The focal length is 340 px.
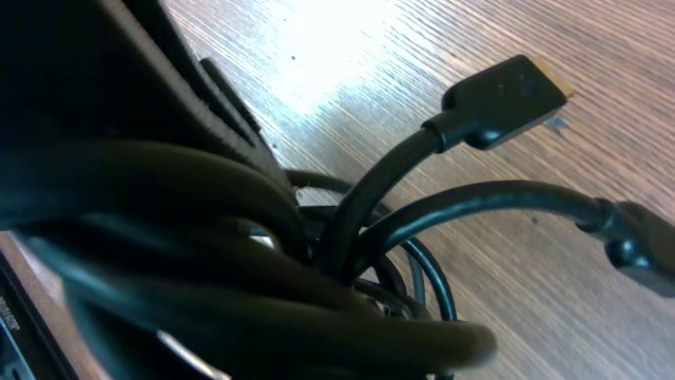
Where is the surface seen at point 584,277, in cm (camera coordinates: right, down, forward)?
(12.1, 4.2, 16.3)

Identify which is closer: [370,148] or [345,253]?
[345,253]

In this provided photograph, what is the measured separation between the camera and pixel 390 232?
88 mm

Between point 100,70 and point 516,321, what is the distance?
0.196 metres

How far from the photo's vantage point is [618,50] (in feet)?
0.535

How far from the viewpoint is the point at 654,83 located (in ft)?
0.517

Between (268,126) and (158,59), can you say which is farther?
(268,126)

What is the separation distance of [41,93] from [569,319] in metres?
0.208

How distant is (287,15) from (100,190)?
0.713 feet

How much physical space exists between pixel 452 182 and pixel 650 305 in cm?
10.2

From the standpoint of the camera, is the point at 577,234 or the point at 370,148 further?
the point at 370,148

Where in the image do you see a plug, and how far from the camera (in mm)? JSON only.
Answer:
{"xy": [506, 97], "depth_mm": 96}

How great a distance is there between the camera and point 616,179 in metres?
0.161

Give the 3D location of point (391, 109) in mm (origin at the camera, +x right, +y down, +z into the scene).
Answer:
(34, -47, 200)

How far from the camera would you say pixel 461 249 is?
18.3cm

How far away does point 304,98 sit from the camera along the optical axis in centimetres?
22.0

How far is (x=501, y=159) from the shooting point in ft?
0.585

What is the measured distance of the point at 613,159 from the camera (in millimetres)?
162
